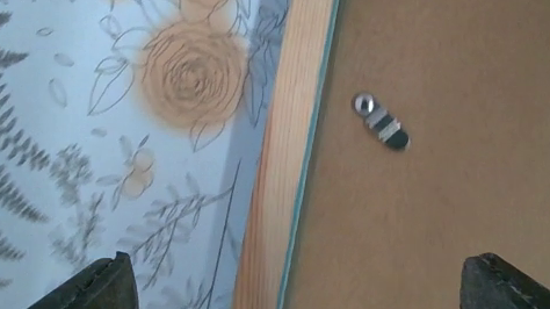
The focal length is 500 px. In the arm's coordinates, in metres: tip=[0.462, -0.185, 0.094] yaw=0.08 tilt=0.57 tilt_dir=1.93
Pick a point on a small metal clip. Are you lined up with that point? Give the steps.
Small metal clip: pixel (381, 122)
Where the gripper would land: (336, 230)
Error right in the picture ≈ 0.016 m
Error up in the picture ≈ 0.035 m
Picture right, in the arm's axes = (cos(yaw), sin(yaw)) = (cos(0.08), sin(0.08)) = (0.997, 0.080)
Picture up, in the arm's axes = (-sin(yaw), cos(yaw)) = (-0.080, 0.997)
Move = error right × picture right + error up × picture up = 0.016 × (0.997, 0.080) + 0.035 × (-0.080, 0.997) = (0.013, 0.036) m
Target = tip + move = (0.462, -0.185) + (0.013, 0.036) = (0.475, -0.149) m
Distance to move = √(0.013² + 0.036²) = 0.038 m
Lined up (within 0.02 m)? 0.038 ≥ 0.02, so no
